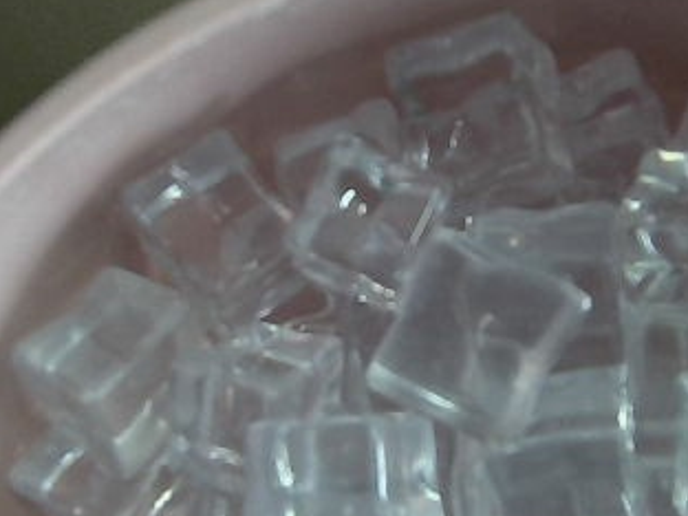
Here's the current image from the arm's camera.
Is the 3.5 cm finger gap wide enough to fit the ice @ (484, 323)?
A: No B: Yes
B
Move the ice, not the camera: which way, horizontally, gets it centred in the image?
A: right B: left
B
